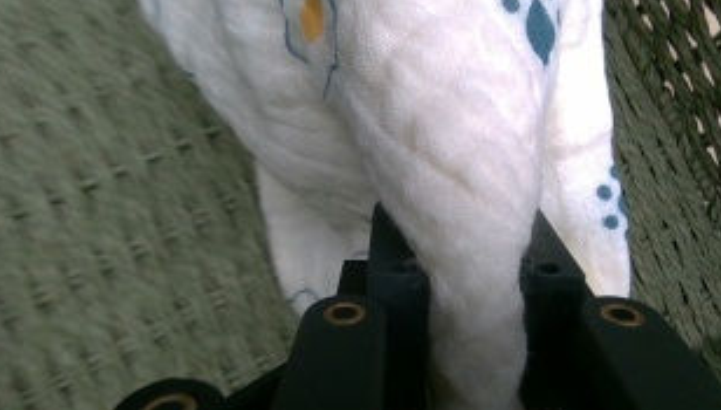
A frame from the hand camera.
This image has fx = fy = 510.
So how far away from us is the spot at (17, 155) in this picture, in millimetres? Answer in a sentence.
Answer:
The camera is separated from the spot at (17, 155) by 169 millimetres.
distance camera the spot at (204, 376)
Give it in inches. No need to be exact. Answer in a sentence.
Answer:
From the lens, the spot at (204, 376) is about 7 inches away.
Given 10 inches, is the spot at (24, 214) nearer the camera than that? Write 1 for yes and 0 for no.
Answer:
1
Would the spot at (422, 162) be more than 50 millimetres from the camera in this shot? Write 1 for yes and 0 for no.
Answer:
1
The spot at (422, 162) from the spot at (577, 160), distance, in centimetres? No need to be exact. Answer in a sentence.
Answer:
Going straight from the spot at (422, 162) to the spot at (577, 160) covers 5 centimetres.
